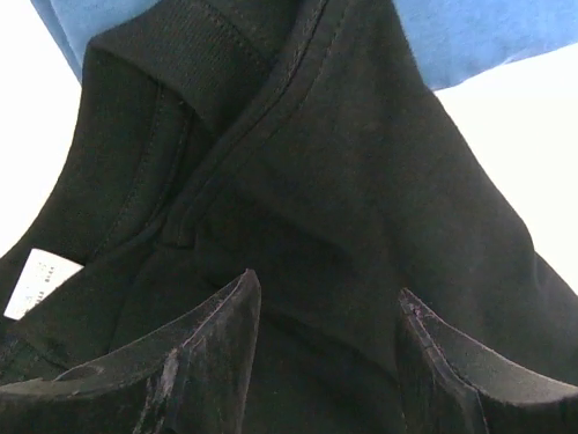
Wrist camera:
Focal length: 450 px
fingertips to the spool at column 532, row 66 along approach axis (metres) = Not visible.
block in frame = False.
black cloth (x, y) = column 347, row 167
